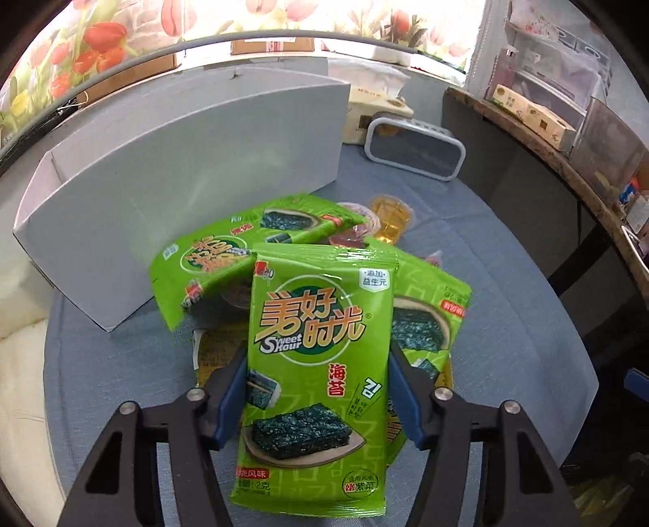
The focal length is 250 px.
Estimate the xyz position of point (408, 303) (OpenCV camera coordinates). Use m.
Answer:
(0.047, 0.013, 0.128)

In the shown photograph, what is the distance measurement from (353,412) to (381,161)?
0.315m

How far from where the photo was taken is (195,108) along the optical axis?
0.248 metres

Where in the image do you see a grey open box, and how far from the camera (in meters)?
(182, 170), 0.129 meters

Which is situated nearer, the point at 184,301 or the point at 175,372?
the point at 184,301

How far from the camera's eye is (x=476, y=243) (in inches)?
9.46

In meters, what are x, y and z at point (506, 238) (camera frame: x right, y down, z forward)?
(0.242, -0.054, 0.256)

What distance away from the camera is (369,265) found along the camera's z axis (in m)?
0.115

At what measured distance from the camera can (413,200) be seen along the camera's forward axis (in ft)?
0.888

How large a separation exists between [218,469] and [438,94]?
32.51 inches

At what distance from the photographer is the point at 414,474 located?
0.115 m

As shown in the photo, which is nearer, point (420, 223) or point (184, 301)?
point (184, 301)

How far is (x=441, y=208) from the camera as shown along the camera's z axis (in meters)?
0.268

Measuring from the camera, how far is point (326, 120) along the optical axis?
194 mm

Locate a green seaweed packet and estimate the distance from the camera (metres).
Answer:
[321,364], 0.102 metres

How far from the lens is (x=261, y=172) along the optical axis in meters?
0.182

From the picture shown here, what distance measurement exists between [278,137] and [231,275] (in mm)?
118

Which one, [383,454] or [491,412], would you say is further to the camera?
[383,454]

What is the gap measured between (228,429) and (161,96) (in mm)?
351
